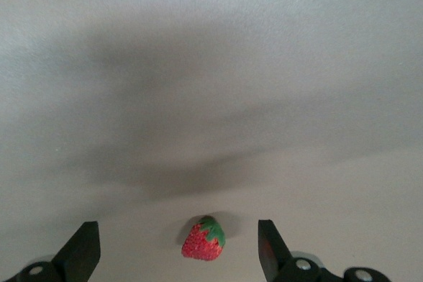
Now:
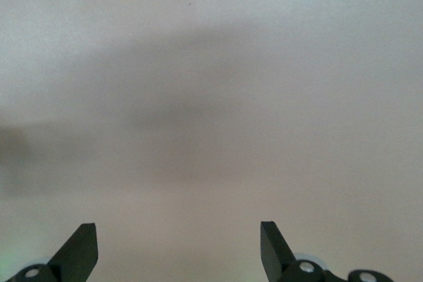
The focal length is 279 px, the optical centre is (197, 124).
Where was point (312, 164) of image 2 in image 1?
[362, 264]
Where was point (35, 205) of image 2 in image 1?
out of view
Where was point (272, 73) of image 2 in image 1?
[266, 93]
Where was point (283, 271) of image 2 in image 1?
on the gripper
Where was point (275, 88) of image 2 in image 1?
[277, 128]
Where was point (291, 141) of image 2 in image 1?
[318, 228]
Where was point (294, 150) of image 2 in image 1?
[325, 244]
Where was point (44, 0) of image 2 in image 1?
out of view
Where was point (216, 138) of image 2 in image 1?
[160, 240]
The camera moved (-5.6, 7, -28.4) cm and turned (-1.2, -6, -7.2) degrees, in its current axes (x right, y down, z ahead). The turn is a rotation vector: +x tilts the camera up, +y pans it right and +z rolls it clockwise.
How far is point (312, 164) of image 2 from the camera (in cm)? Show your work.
In image 1: (362, 264)
Lens distortion: small
Corrected for the turn = (362, 264) rotated by (1.2, 6, 7.2) degrees = (382, 288)
Parallax in y = 288 − 164 = 124 px
Pixels from centre = 288 − 124 = 164 px
Depth = (focal length × move down − pixels from centre × move ahead) ÷ parallax = (279 × 7 − 164 × (-28.4)) ÷ 124 = (1953 − (-4657.6)) ÷ 124 = 6610.6 ÷ 124 = 53.3 cm
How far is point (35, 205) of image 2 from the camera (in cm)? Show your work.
In image 1: out of view, so can't triangulate
Depth by eye ≈ 69.5 cm
